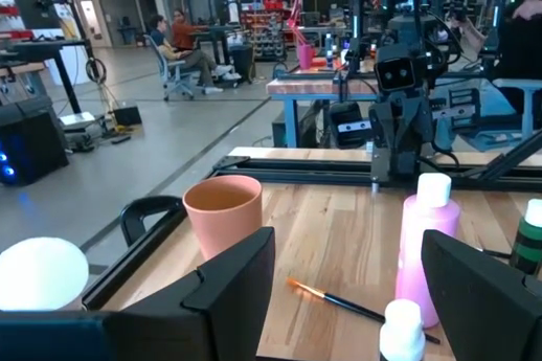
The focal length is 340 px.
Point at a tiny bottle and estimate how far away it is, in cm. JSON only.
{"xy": [400, 338], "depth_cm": 24.2}
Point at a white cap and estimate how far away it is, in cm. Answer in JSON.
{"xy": [540, 213], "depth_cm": 36.4}
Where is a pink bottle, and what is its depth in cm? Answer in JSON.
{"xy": [430, 208], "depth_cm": 29.3}
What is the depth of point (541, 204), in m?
0.364
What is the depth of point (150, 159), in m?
3.134
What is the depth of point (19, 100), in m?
3.103
